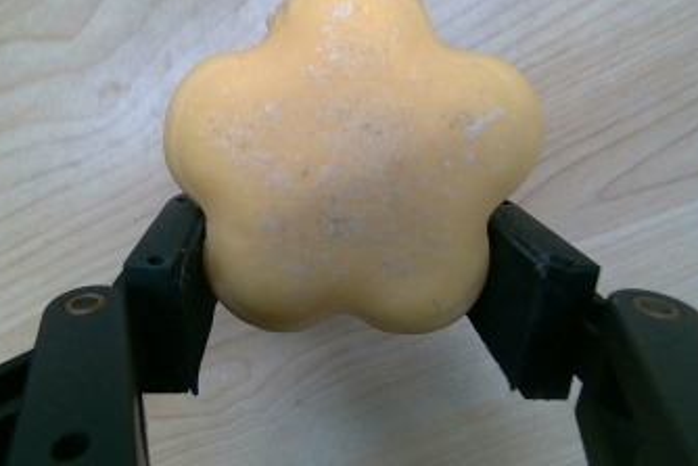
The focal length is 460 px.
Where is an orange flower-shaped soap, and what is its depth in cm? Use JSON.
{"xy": [354, 134], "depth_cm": 6.8}
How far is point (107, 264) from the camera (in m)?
0.151
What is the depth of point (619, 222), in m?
0.134
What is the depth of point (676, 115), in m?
0.128
